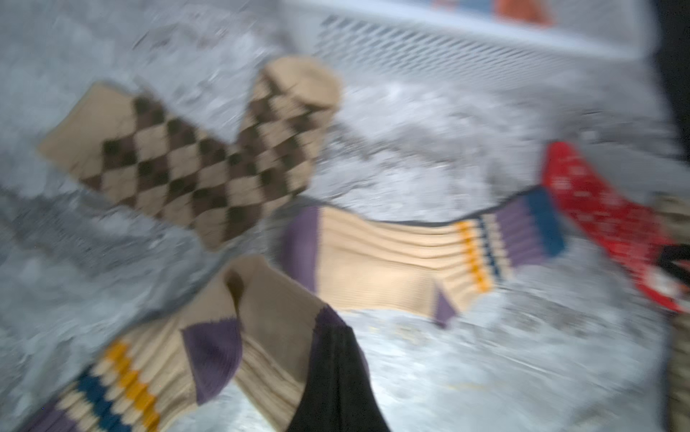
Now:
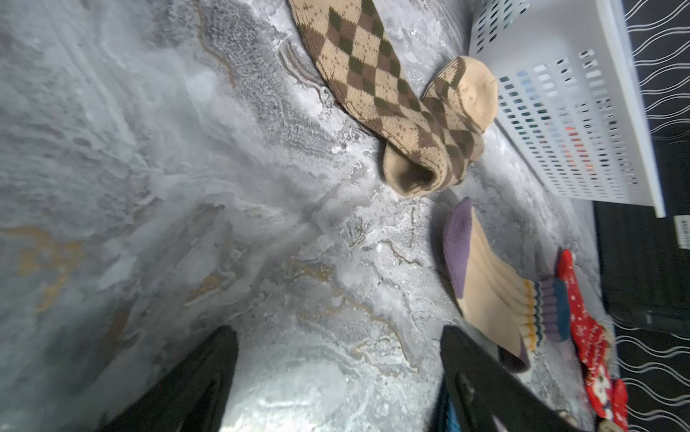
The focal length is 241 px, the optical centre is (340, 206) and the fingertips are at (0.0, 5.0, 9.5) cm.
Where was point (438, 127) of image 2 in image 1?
[247, 162]
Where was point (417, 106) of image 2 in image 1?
[223, 155]
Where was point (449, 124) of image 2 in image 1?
[271, 142]
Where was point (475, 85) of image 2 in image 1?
[300, 74]
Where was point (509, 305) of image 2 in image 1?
[420, 266]
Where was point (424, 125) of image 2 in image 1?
[219, 178]
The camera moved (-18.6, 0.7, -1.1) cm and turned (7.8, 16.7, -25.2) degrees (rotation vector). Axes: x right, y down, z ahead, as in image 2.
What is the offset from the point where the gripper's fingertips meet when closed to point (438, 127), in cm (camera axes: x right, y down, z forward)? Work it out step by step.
In image 1: (247, 162)
Lens distortion: small
With the camera's turn undone = (247, 162) rotated by (-7.8, -16.7, 25.2) degrees = (186, 134)
Shift in x = 186 - 438 = -252 px
Pixels from centre = 186 - 340 = -154 px
Depth = (focal length * move right - pixels from centre * move ahead) / shift = (241 * (-18.6) - (-154) * (-1.1)) / (-252) = (-4482.6 - 169.4) / (-252) = -4652 / (-252) = 18.5 cm
Right of the camera ~ 7.6 cm
Down from the camera ~ -5.6 cm
Offset = (right, down, depth) - fingertips = (7.6, -5.6, 18.5) - (0.0, 5.0, 9.5) = (7.6, -10.6, 9.0) cm
Between the fingers? no
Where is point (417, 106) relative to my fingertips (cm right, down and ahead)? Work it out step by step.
In image 1: (223, 155)
Lens distortion: small
With the camera's turn undone = (223, 155) rotated by (-7.8, -16.7, 25.2) degrees = (162, 113)
Shift in x = 162 - 417 = -255 px
Pixels from centre = 162 - 340 = -178 px
Depth = (focal length * move right - pixels from centre * move ahead) / shift = (241 * (-18.6) - (-178) * (-1.1)) / (-255) = (-4482.6 - 195.8) / (-255) = -4678.4 / (-255) = 18.3 cm
Right of the camera ~ 5.9 cm
Down from the camera ~ -7.1 cm
Offset = (right, down, depth) - fingertips = (5.9, -7.1, 18.3) - (0.0, 5.0, 9.5) = (5.9, -12.1, 8.8) cm
Between the fingers? no
